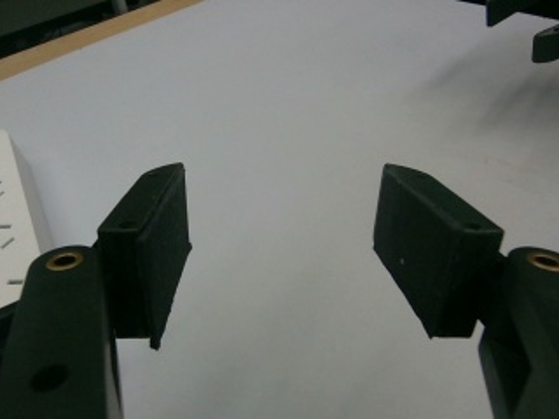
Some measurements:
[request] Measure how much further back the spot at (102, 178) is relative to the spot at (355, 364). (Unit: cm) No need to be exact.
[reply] 8 cm
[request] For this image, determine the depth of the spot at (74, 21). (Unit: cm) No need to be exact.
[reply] 181 cm
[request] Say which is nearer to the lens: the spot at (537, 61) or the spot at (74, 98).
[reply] The spot at (537, 61)
